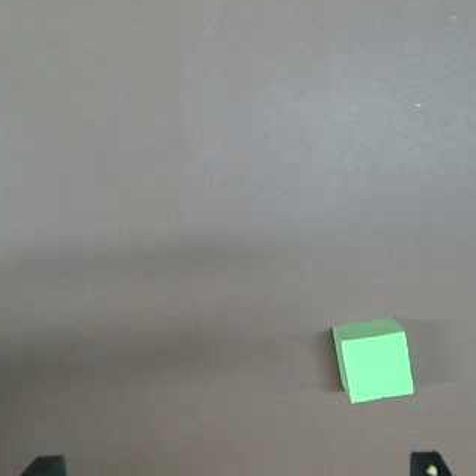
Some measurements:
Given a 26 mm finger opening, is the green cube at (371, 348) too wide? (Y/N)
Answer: Y.
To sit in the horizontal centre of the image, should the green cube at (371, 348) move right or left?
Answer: Left.
